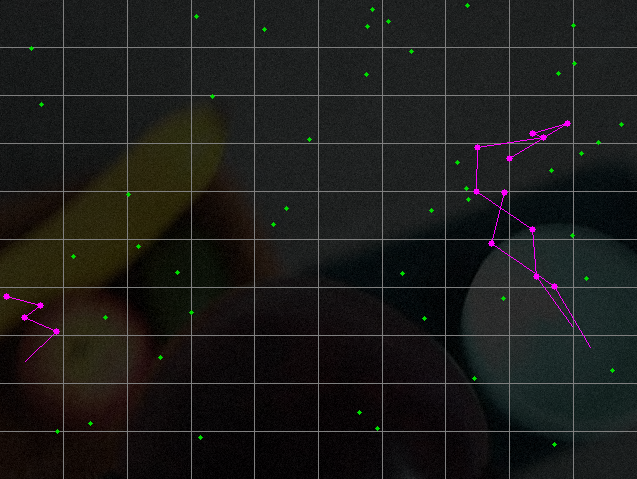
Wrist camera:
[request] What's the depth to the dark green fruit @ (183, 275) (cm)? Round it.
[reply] It's 41 centimetres away.
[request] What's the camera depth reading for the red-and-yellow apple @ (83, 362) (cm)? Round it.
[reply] Close to 38 centimetres.
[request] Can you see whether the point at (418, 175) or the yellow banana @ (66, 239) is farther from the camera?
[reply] I think the point at (418, 175).
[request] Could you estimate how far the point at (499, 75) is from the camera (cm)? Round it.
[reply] About 59 centimetres.
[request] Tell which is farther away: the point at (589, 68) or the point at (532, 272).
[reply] The more distant is the point at (589, 68).
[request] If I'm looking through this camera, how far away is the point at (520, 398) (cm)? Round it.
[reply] Looks like 45 centimetres.
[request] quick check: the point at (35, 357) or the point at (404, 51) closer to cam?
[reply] Closer: the point at (35, 357)
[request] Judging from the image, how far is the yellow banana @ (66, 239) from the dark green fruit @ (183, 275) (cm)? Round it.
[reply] roughly 6 centimetres
